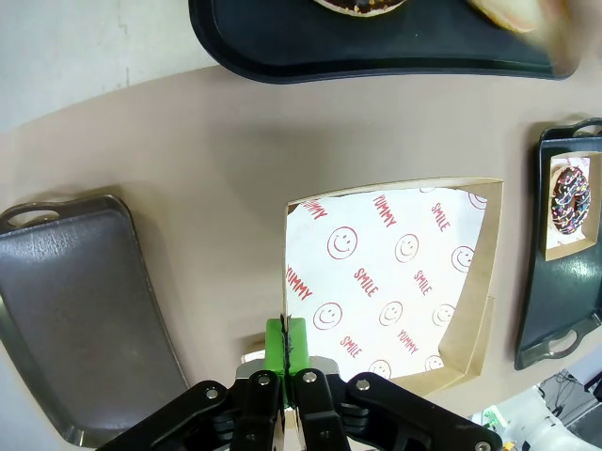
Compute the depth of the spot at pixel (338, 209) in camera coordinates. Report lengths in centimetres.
Roughly 16.0 cm.
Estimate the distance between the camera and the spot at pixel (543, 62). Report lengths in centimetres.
Roughly 33.7 cm.
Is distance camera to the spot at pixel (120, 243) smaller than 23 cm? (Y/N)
N.
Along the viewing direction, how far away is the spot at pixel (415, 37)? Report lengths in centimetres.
Roughly 31.7 cm.
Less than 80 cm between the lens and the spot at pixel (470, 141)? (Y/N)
Y.
